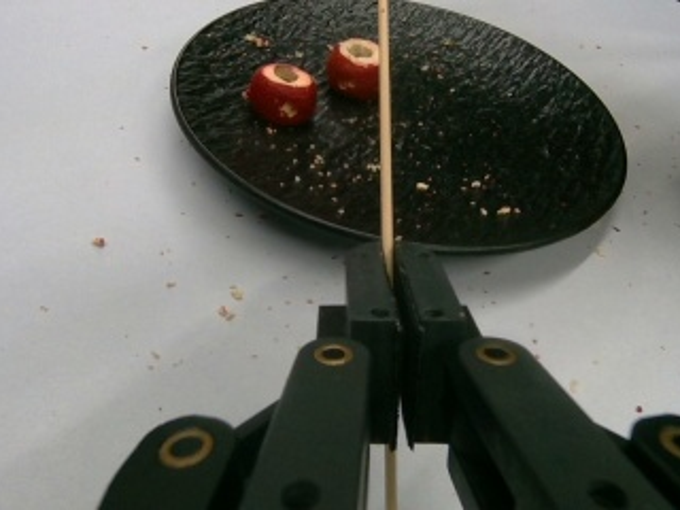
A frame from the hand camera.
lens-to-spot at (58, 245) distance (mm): 160
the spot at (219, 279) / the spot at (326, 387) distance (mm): 104
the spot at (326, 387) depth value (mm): 64
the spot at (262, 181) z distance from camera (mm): 162
